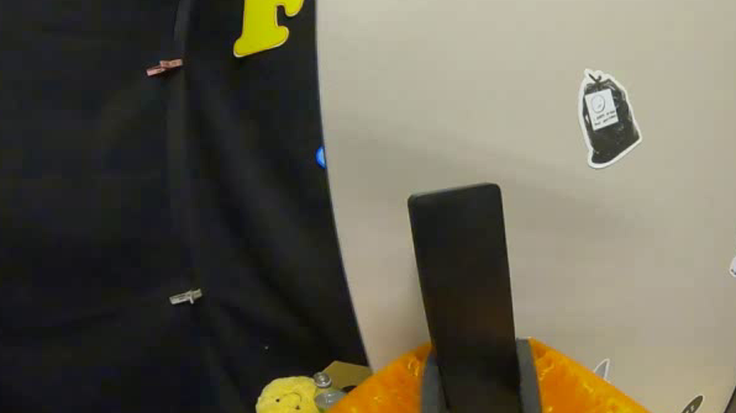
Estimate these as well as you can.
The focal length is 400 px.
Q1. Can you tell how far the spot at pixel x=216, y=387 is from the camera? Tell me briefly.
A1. From the viewpoint of this photo, the spot at pixel x=216, y=387 is 100.7 cm away.

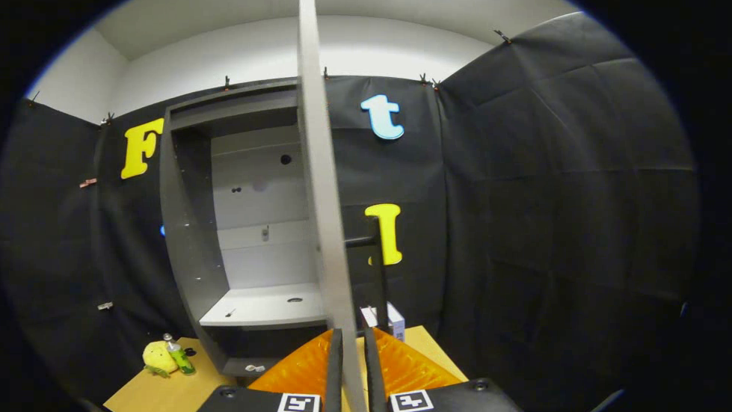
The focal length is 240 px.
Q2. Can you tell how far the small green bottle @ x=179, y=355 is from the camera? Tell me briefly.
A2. From the viewpoint of this photo, the small green bottle @ x=179, y=355 is 46.5 cm away.

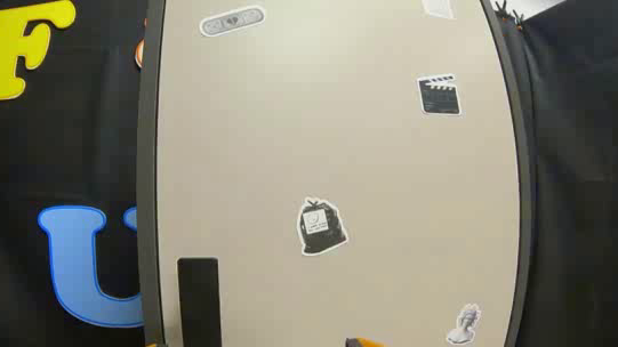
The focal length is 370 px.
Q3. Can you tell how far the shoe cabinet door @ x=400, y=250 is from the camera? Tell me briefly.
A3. From the viewpoint of this photo, the shoe cabinet door @ x=400, y=250 is 31.0 cm away.

